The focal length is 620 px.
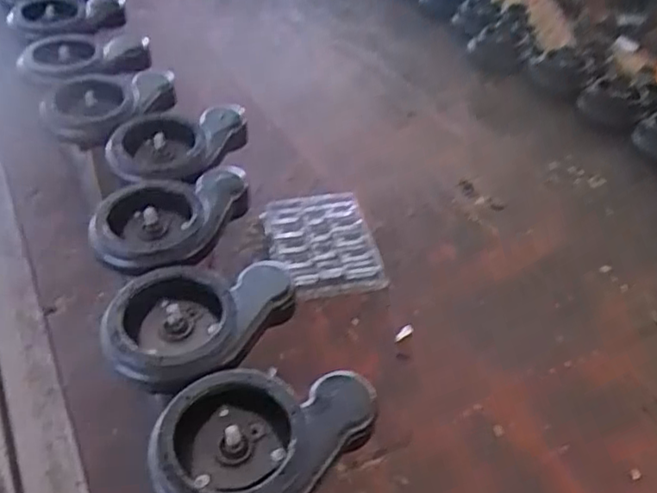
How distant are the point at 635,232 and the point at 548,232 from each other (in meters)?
0.129

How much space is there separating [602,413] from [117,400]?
21.00 inches

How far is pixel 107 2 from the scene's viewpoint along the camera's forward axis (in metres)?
0.951

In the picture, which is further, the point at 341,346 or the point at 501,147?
the point at 501,147

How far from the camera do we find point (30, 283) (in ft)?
2.548

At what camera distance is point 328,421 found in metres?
0.464

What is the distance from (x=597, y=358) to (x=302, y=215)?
1.394 feet

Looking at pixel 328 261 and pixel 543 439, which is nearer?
pixel 543 439

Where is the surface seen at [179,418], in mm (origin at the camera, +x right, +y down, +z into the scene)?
(-111, 128, 465)

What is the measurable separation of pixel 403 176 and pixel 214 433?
60.0 centimetres

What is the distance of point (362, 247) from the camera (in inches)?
33.45

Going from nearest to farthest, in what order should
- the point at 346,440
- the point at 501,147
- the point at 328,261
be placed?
the point at 346,440 < the point at 328,261 < the point at 501,147

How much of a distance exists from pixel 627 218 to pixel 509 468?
49.3 centimetres

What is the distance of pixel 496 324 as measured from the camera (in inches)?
30.47

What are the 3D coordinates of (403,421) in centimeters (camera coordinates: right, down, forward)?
(8.1, 18.9, 67.3)

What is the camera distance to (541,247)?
90.8 centimetres

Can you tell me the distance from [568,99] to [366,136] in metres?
0.443

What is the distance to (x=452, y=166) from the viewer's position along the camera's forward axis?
39.93 inches

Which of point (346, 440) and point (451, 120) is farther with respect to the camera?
point (451, 120)

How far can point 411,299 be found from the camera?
800mm

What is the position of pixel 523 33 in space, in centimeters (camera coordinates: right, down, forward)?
(42.0, -45.9, 134.4)

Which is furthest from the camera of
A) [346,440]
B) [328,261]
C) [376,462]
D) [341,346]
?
[328,261]

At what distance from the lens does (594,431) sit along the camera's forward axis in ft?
2.239
